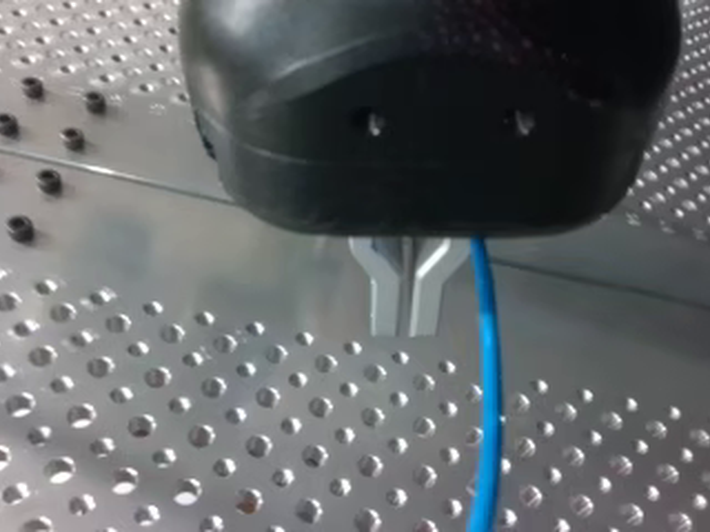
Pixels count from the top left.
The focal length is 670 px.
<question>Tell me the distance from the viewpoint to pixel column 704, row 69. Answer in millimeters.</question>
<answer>525 millimeters.</answer>
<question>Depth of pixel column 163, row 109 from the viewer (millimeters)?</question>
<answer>Approximately 345 millimeters.</answer>
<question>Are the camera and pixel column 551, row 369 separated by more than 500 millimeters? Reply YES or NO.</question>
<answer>NO</answer>
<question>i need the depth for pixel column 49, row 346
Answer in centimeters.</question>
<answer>Its depth is about 24.2 centimeters.</answer>
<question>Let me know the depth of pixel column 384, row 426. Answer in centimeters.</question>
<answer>Maybe 25.0 centimeters.</answer>
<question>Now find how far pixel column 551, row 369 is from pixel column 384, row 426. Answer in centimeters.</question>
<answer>Best guess: 8.3 centimeters.</answer>
